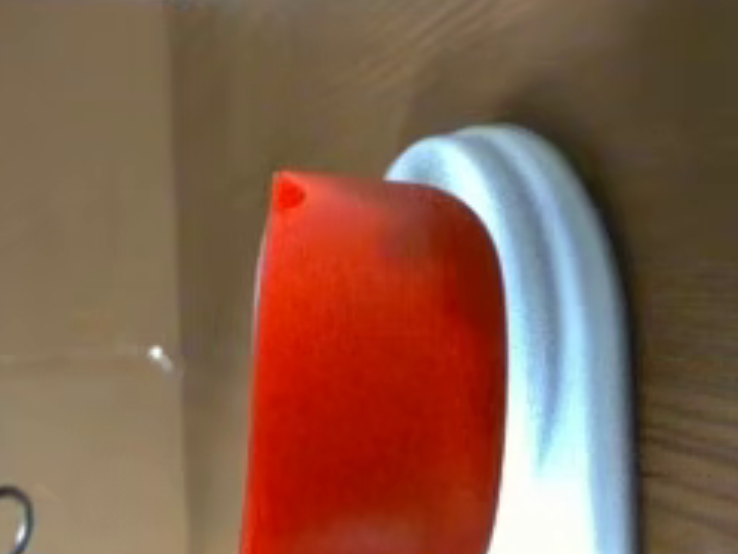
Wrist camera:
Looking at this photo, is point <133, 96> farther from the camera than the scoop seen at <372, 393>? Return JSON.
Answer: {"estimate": true}
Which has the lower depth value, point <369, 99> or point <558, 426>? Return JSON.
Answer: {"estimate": "point <558, 426>"}
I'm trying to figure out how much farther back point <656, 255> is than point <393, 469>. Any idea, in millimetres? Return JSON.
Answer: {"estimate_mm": 202}
